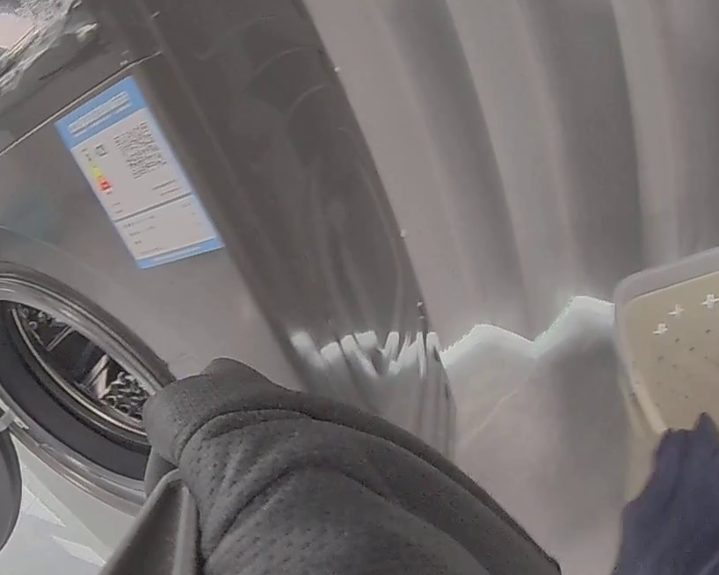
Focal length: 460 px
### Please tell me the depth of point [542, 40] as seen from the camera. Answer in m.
0.621 m

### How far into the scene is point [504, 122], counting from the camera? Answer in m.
0.697 m

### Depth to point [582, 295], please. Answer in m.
0.837 m

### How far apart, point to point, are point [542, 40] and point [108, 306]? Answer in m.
0.670 m

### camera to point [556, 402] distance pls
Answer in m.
0.762 m

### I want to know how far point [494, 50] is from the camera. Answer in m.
0.638 m

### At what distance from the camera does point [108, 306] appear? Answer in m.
0.307 m

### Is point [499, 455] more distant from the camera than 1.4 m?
nope

